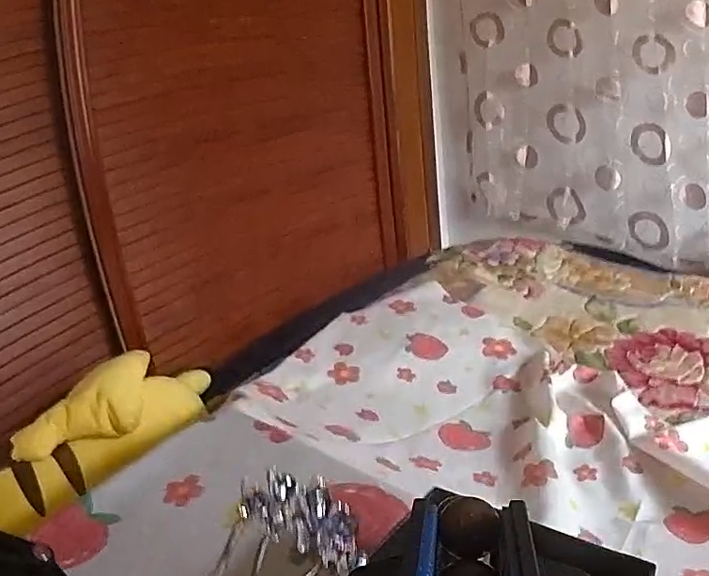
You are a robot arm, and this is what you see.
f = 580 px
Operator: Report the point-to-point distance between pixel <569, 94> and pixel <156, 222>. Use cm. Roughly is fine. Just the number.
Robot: 155
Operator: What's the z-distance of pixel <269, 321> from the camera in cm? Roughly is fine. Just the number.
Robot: 118
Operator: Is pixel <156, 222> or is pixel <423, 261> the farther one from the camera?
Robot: pixel <423, 261>
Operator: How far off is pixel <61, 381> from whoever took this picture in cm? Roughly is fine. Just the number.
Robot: 88
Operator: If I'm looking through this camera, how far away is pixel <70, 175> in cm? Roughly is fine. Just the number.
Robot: 85
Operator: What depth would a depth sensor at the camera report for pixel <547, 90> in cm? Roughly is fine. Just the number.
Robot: 194
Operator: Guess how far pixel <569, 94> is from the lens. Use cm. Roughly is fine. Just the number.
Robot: 189
